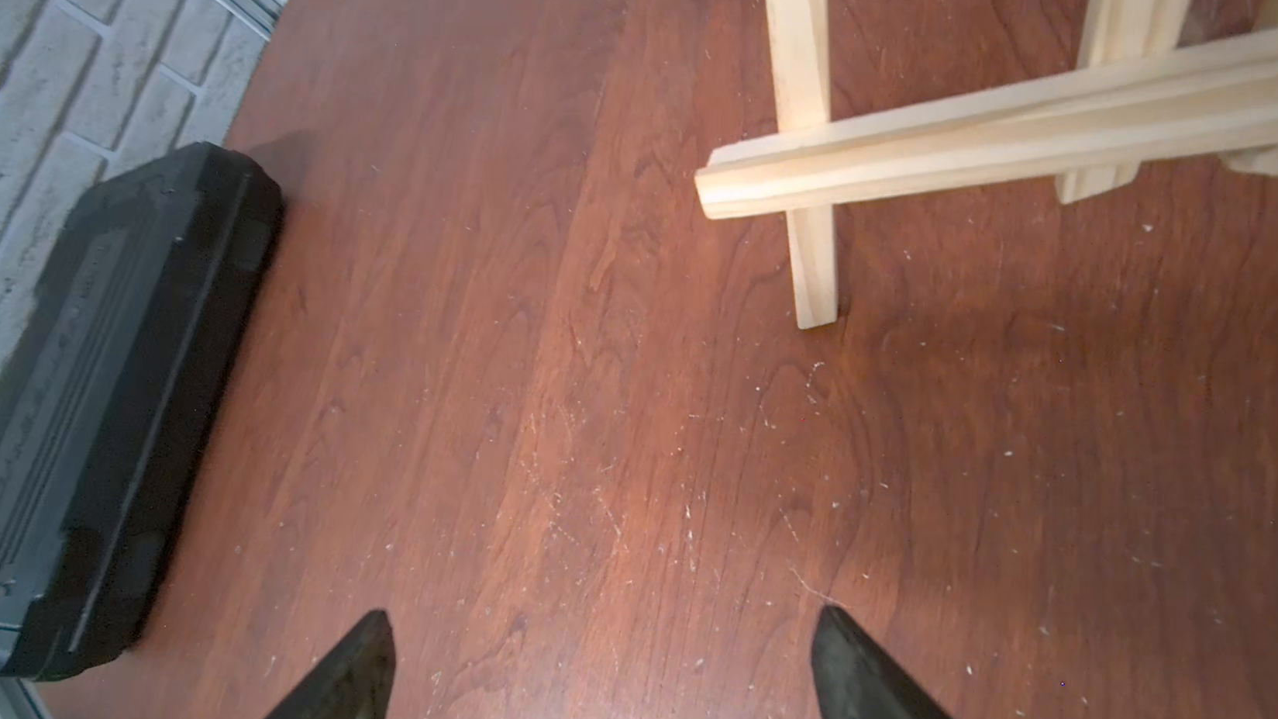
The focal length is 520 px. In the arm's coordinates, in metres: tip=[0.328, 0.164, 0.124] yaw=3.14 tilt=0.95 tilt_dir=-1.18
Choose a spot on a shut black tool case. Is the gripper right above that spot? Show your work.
Shut black tool case: pixel (94, 401)
Going straight down, the gripper lands at: (759, 608)
Gap right in the picture ≈ -0.426 m
Gap up in the picture ≈ 0.111 m
Picture right, in the arm's axes = (cos(yaw), sin(yaw)) = (cos(3.14), sin(3.14)) = (-1.000, 0.002)
Picture up, in the arm's axes = (-sin(yaw), cos(yaw)) = (-0.002, -1.000)
Move = gap right * picture right + gap up * picture up = -0.426 * (-1.000, 0.002) + 0.111 * (-0.002, -1.000) = (0.426, -0.112) m
New position = tip + move = (0.328, 0.164) + (0.426, -0.112) = (0.754, 0.052) m
Distance to move = sqrt(0.426^2 + (-0.112)^2) = 0.440 m
Lined up (within 0.02 m)? 0.440 >= 0.02, so no
